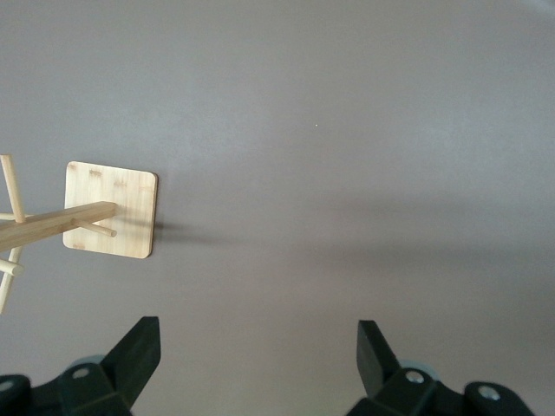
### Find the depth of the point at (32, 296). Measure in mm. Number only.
640

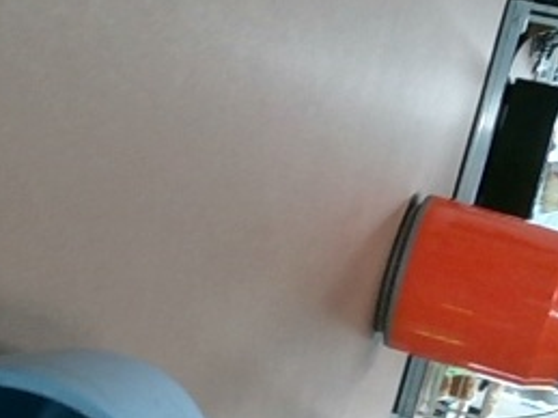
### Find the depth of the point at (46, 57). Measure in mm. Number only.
210

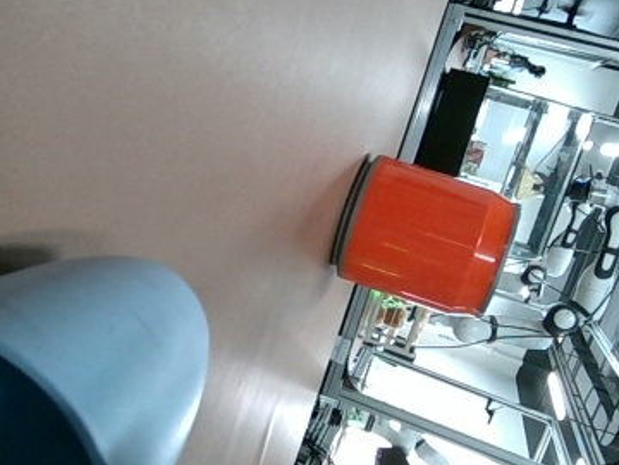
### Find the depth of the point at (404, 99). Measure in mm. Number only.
1134

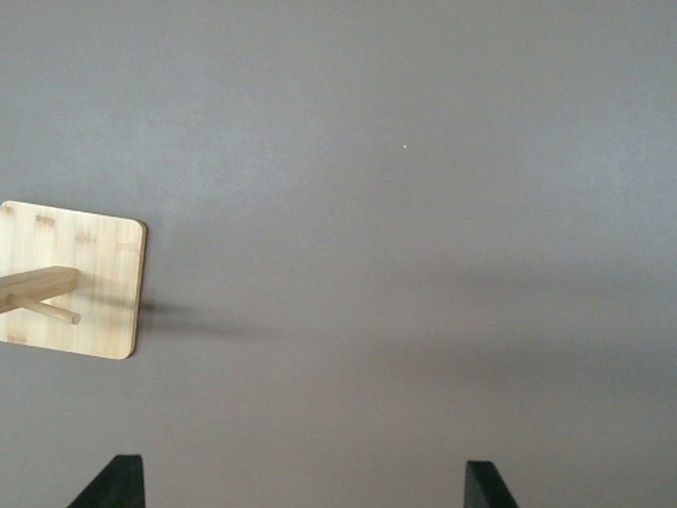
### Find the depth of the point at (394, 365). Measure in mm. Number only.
619

